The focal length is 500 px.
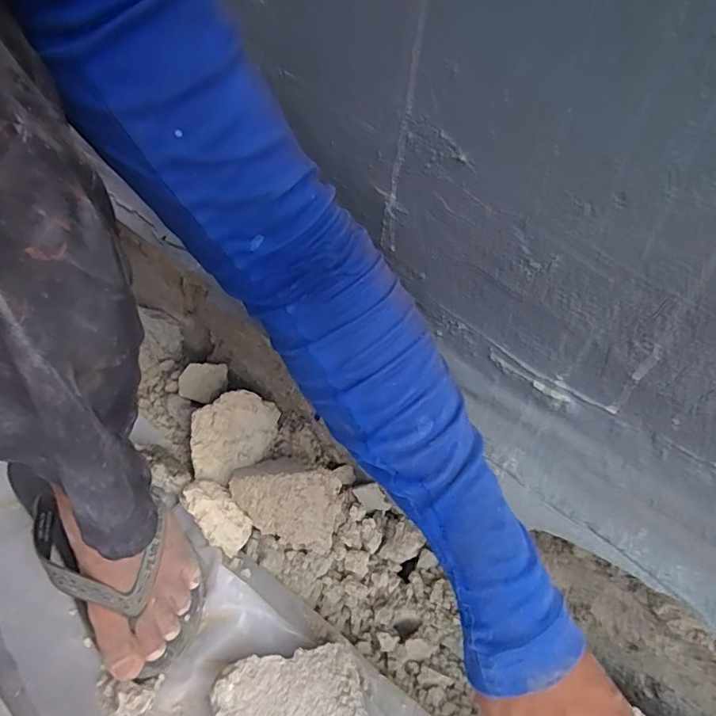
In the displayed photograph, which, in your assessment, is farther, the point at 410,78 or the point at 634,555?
the point at 634,555

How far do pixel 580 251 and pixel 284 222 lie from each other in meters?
0.141

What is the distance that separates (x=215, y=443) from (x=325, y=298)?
0.956 ft

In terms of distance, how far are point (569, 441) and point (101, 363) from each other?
10.75 inches

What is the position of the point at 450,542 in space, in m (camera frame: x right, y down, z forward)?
(0.050, 0.099, 0.267)

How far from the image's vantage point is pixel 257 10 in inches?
10.66

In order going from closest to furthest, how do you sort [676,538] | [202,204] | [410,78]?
[202,204] → [410,78] → [676,538]

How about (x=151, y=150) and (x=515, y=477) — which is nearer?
(x=151, y=150)

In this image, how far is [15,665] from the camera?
38.0cm

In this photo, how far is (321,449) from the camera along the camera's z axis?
1.779ft

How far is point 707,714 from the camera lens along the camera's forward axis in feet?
1.233

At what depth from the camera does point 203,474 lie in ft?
1.624

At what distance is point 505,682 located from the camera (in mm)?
243

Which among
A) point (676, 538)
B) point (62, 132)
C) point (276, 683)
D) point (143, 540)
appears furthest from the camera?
point (276, 683)

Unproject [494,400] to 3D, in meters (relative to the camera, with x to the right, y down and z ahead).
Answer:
(0.092, 0.029, 0.335)

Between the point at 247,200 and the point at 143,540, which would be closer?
the point at 247,200

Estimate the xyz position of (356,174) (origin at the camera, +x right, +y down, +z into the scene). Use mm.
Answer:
(-1, -109, 295)

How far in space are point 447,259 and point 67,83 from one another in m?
0.196

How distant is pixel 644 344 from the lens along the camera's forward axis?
9.64 inches

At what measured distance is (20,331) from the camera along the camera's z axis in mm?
175

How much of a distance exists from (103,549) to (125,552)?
13 mm

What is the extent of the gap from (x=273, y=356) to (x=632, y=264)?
1.139ft

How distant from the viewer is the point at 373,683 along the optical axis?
412 mm
